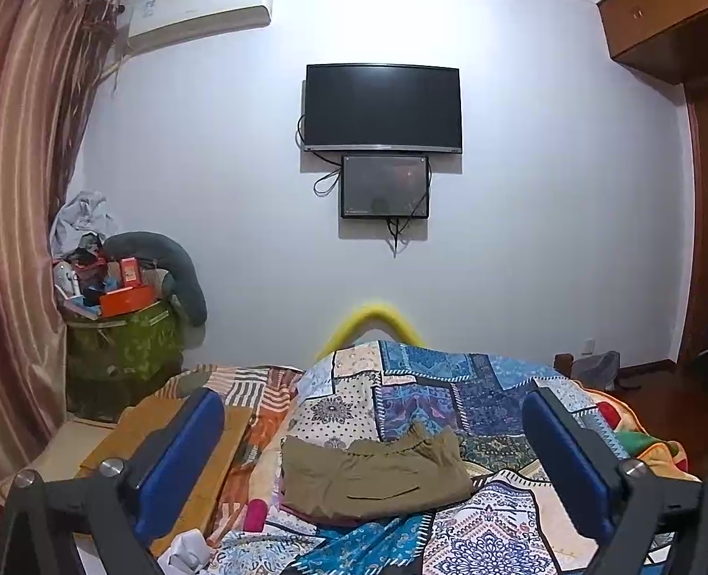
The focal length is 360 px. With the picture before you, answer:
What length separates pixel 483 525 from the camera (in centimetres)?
38.9

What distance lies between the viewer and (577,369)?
157.6 cm

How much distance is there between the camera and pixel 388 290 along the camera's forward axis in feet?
5.65

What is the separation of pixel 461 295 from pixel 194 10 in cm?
205.9

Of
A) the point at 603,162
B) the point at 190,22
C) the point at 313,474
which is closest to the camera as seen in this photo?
the point at 313,474

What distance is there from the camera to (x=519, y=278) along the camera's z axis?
1.71 metres

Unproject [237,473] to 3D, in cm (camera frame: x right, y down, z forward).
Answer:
(-25.3, 39.6, 67.3)

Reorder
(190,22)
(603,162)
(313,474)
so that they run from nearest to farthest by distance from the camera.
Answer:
(313,474)
(190,22)
(603,162)

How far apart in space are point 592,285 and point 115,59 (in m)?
3.12

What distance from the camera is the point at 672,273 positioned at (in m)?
1.71

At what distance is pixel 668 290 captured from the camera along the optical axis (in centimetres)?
172.9

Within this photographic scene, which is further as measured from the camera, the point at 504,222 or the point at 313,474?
the point at 504,222

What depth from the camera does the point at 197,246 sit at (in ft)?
5.51

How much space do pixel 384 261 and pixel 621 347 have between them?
1620mm

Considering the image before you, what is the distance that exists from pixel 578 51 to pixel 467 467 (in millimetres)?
2220

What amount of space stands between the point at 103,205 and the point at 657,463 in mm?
2425

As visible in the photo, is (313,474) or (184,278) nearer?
(313,474)

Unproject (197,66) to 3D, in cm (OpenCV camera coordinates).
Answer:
(-84.4, -116.5, 152.5)

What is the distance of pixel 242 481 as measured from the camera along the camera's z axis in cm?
63.6

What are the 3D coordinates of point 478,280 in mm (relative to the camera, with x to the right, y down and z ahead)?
(617, -35, 1713)

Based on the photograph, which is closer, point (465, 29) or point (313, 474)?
point (313, 474)

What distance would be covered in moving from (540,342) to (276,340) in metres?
1.41

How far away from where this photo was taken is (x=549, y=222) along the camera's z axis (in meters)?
1.66
